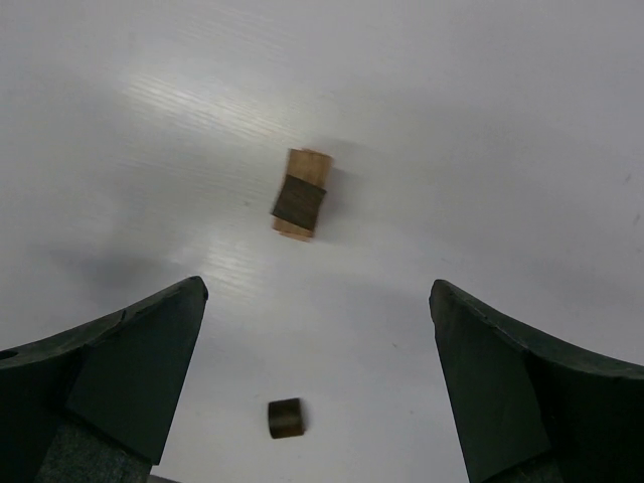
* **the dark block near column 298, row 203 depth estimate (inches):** 10.6
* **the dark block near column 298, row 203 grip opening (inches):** 1.1
